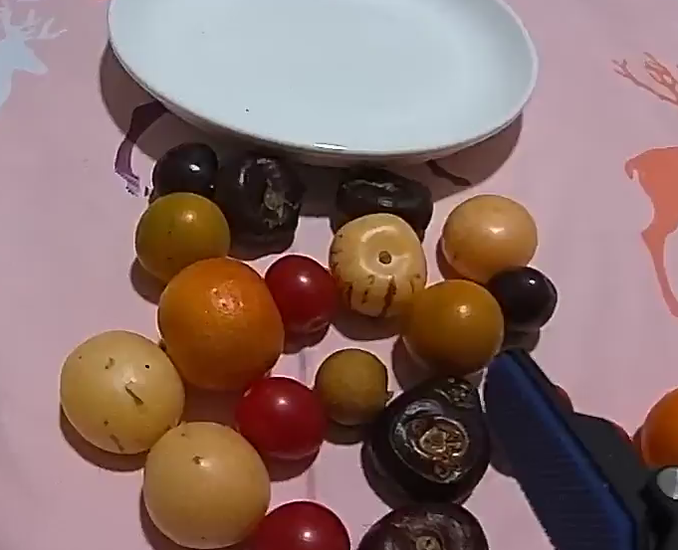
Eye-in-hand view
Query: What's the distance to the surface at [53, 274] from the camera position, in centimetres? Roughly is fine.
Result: 24 centimetres
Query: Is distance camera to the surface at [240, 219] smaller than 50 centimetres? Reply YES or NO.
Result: YES
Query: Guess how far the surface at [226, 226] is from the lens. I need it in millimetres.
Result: 243 millimetres
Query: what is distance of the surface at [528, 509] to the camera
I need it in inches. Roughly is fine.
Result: 8 inches
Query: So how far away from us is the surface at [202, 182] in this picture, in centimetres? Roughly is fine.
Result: 25 centimetres
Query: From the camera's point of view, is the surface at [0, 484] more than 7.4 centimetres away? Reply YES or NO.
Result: YES
